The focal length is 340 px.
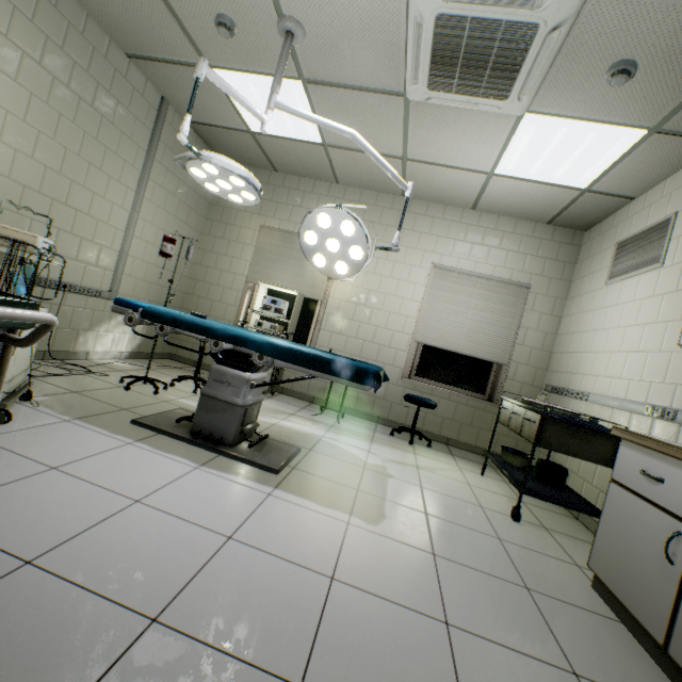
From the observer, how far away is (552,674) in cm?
130

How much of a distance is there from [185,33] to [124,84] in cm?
109

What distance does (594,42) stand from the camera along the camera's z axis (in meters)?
2.19

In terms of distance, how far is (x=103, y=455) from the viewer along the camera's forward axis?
6.56 ft

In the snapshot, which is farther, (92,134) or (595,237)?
(595,237)

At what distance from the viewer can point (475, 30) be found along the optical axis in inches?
88.4

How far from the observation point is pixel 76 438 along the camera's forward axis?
2111mm

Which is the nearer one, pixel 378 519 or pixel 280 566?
pixel 280 566

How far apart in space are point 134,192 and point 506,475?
5.06m

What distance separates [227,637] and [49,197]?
3.95 metres

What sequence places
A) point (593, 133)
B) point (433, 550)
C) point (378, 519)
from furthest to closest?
1. point (593, 133)
2. point (378, 519)
3. point (433, 550)

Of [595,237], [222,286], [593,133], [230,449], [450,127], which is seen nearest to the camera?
[230,449]

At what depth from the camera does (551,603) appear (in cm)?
174

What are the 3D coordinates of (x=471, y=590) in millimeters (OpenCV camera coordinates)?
(640, 1224, 1671)

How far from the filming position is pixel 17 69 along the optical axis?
2754 mm

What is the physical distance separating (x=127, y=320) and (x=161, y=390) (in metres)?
1.38

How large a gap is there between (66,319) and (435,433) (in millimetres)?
4710

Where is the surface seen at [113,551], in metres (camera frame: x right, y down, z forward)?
(-0.88, 0.81, 1.32)

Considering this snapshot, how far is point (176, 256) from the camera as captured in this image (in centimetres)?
509

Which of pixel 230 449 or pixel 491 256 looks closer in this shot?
pixel 230 449

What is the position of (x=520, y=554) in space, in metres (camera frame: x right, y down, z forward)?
(1.14, 1.36, 2.17)

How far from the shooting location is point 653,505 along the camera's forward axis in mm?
1692

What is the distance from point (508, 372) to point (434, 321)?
4.02 feet
